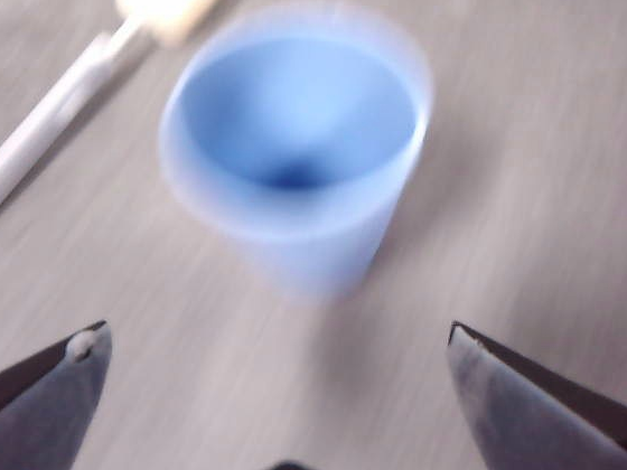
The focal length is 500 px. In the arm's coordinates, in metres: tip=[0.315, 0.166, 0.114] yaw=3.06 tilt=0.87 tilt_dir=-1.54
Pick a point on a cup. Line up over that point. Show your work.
Cup: pixel (296, 118)
Where the gripper would land: (305, 404)
Error right in the picture ≈ 0.002 m
Error up in the picture ≈ 0.103 m
Picture right, in the arm's axes = (cos(yaw), sin(yaw)) = (cos(3.06), sin(3.06)) = (-0.997, 0.082)
Picture up, in the arm's axes = (-sin(yaw), cos(yaw)) = (-0.082, -0.997)
Move = error right × picture right + error up × picture up = 0.002 × (-0.997, 0.082) + 0.103 × (-0.082, -0.997) = (-0.010, -0.103) m
Target = tip + move = (0.315, 0.166) + (-0.010, -0.103) = (0.305, 0.063) m
Distance to move = √((-0.010)² + (-0.103)²) = 0.103 m
Lined up already (within 0.02 m)? 0.103 ≥ 0.02, so no
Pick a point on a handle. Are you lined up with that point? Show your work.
Handle: pixel (17, 154)
Where the gripper would land: (305, 404)
Error right in the picture ≈ -0.164 m
Error up in the picture ≈ 0.137 m
Picture right, in the arm's axes = (cos(yaw), sin(yaw)) = (cos(3.06), sin(3.06)) = (-0.997, 0.082)
Picture up, in the arm's axes = (-sin(yaw), cos(yaw)) = (-0.082, -0.997)
Move = error right × picture right + error up × picture up = -0.164 × (-0.997, 0.082) + 0.137 × (-0.082, -0.997) = (0.152, -0.150) m
Target = tip + move = (0.315, 0.166) + (0.152, -0.150) = (0.467, 0.016) m
Distance to move = √(0.152² + (-0.150)²) = 0.214 m
Lined up (within 0.02 m)? 0.214 ≥ 0.02, so no
